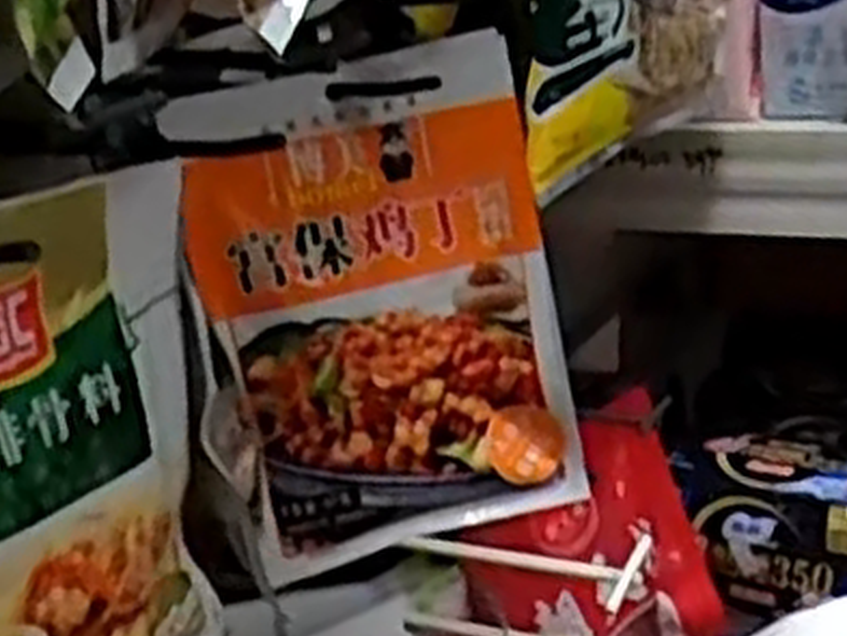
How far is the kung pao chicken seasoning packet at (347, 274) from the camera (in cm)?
57.9
